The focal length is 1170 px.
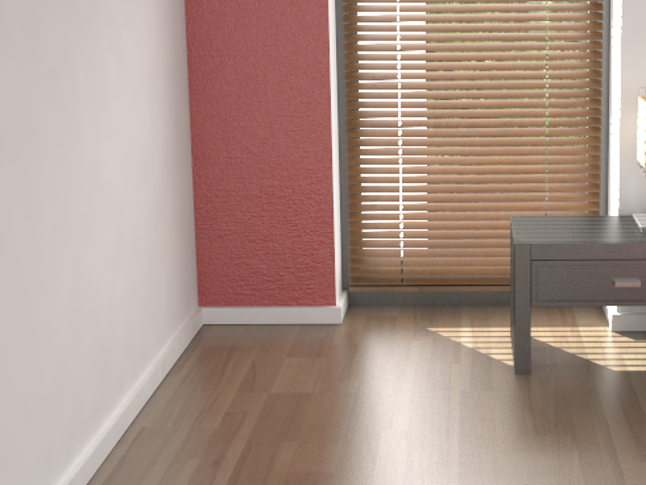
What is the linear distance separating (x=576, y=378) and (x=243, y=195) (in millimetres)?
1363

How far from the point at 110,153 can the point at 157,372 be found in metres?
0.78

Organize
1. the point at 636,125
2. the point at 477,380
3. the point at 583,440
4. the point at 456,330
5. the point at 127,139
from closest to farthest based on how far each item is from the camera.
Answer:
1. the point at 583,440
2. the point at 127,139
3. the point at 477,380
4. the point at 636,125
5. the point at 456,330

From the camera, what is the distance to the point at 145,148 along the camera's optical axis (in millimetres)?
3625

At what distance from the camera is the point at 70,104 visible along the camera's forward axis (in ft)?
9.70

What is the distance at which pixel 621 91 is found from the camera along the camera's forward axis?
12.7ft

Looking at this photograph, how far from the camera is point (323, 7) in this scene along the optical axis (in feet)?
13.2

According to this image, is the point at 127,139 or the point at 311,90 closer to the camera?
the point at 127,139

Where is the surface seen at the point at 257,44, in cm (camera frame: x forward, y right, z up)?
(408, -23, 69)

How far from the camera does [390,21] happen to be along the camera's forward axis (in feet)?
13.7

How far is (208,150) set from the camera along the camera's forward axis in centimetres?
420

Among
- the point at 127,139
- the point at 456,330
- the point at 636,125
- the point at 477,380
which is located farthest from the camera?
the point at 456,330

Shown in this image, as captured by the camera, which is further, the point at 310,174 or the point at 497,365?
the point at 310,174

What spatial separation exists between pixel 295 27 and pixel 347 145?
0.50m

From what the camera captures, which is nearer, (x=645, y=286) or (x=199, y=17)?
(x=645, y=286)

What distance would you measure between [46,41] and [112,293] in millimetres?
813

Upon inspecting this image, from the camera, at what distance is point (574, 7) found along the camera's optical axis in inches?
161

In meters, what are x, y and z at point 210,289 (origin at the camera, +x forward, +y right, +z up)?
(4.32, -0.40, -0.17)

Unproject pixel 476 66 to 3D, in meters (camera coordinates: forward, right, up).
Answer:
(4.19, 0.56, 0.64)

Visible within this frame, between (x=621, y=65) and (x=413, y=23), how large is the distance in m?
0.81

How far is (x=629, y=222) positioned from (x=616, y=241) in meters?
0.29

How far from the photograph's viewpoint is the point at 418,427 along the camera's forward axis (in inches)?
130

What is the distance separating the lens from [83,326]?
122 inches
